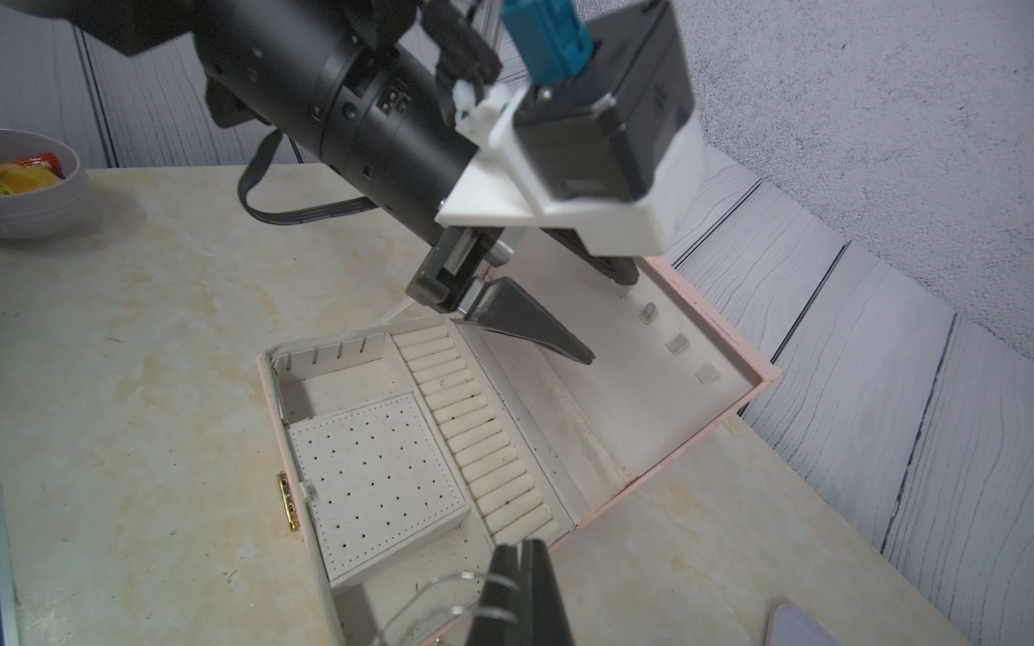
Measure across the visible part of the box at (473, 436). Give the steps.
Actual size ≈ 30.0 cm
Edges: (297, 516), (728, 323)
Size in the image = √((728 - 297)² + (516 - 323)²) = 472 px
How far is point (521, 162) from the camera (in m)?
0.10
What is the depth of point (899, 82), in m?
0.39
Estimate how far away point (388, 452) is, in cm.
28.9
